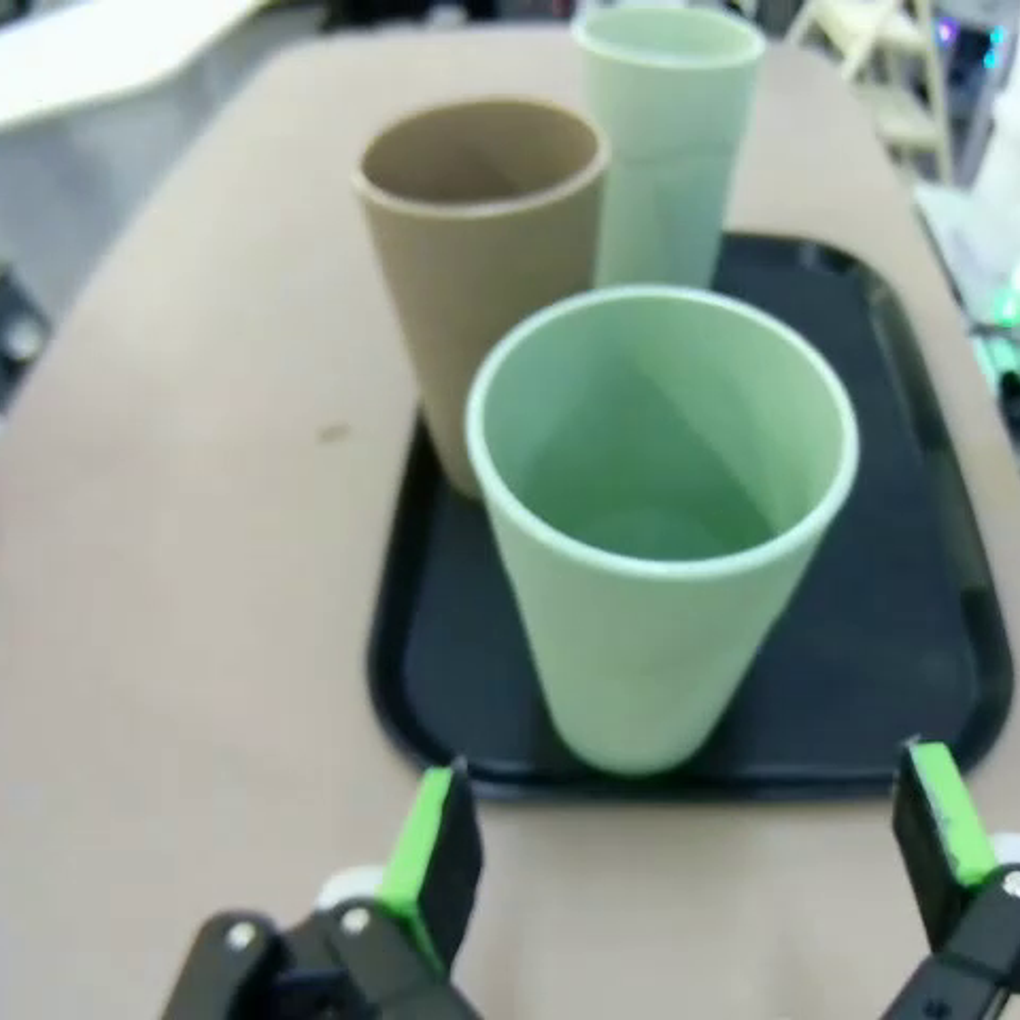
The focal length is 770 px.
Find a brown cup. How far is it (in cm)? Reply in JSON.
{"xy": [500, 228], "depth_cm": 21.6}
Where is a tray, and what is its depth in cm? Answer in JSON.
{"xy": [848, 681], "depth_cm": 30.3}
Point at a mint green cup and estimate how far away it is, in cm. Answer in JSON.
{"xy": [659, 436], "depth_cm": 22.5}
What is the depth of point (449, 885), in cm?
11.2
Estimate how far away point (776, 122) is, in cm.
59.4
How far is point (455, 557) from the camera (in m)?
0.325
